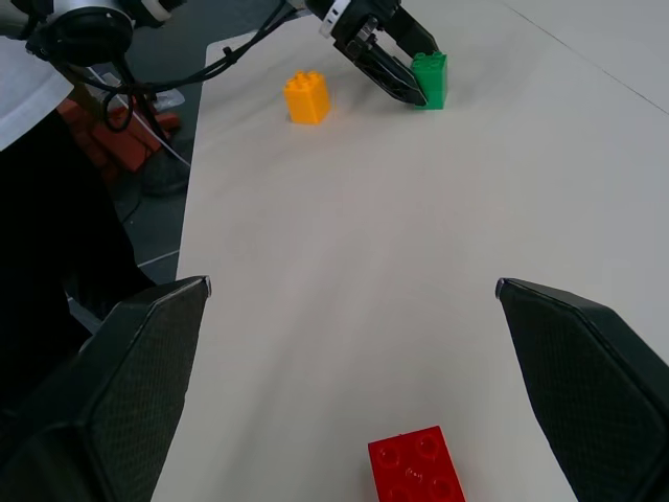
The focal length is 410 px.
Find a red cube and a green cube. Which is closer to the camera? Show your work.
Red cube: pixel (419, 466), depth: about 15.4 cm
Green cube: pixel (430, 82), depth: about 35.9 cm
Comparison: 15.4 < 35.9
Closer to the camera: red cube
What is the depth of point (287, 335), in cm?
24.7
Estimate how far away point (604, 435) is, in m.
0.065
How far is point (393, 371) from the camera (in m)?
0.217
